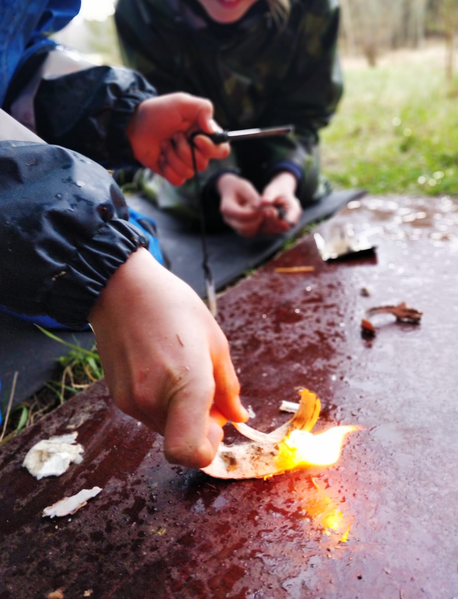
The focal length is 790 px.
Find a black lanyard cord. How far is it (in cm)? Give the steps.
Position in the image: (204, 235)
Opposite edges: (193, 134), (213, 314)
Size in the image = √((213 - 193)² + (314 - 134)²) = 181 px
Actual size ≈ 22.0 cm
Distance = focal length · actual size / size in the image = 790 · 22.0 / 181 = 96.0 cm
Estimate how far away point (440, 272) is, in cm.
98.2
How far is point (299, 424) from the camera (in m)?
0.719
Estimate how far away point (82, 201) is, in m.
0.611
